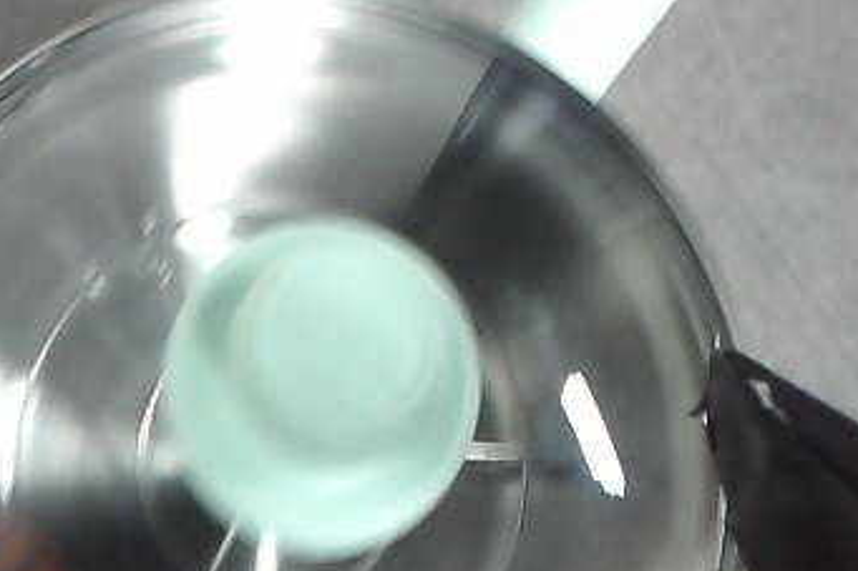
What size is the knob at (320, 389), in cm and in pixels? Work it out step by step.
Real span: about 4.7 cm
Edges: (235, 518), (416, 246)
Span in the image = sqrt((416 - 235)^2 + (518 - 246)^2) = 327 px
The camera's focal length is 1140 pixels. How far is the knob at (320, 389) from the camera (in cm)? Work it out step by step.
Distance from the camera = focal length * real span / span in the image = 1140 * 4.7 / 327 = 16.4 cm
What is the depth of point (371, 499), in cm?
16.6
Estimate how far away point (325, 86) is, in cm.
22.7
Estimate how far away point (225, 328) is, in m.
0.165
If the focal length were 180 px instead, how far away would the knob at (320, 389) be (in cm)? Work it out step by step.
Distance from the camera = focal length * real span / span in the image = 180 * 4.7 / 327 = 2.6 cm
